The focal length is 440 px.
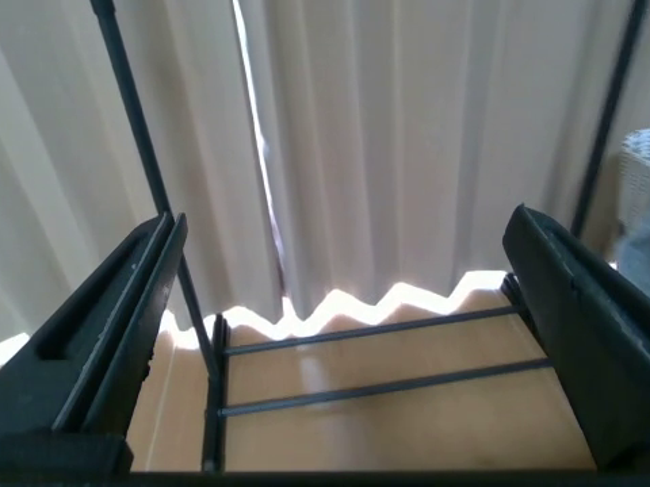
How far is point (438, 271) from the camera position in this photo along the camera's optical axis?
3.537ft

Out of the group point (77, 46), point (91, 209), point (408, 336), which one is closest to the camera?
point (77, 46)

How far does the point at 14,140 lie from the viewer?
2.643ft

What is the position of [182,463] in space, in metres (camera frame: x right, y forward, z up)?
(-0.278, 0.840, -0.427)

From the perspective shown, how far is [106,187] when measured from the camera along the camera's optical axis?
34.63 inches

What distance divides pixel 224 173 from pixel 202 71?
0.663 ft

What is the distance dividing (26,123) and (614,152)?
1.151 metres

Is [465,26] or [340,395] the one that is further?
[340,395]

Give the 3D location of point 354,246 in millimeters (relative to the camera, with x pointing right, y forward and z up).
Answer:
(64, 1012, -6)

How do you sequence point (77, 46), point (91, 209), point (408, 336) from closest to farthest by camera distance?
point (77, 46) < point (91, 209) < point (408, 336)

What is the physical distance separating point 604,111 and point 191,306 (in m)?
0.783

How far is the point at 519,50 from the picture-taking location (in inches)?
32.08

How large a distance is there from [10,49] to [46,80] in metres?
0.065

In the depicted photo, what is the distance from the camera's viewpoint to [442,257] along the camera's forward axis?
105.1cm

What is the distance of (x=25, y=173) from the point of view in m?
0.854

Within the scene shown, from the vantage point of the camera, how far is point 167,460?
0.846 m

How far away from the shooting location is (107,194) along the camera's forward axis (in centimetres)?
88.8

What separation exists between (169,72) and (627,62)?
2.432 feet

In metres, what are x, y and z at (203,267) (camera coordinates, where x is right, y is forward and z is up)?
(-0.286, 1.024, -0.054)

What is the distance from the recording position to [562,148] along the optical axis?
0.934m

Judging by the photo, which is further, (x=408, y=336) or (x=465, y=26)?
(x=408, y=336)

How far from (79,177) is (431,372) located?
83.4 centimetres

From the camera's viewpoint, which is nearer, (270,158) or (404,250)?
(270,158)
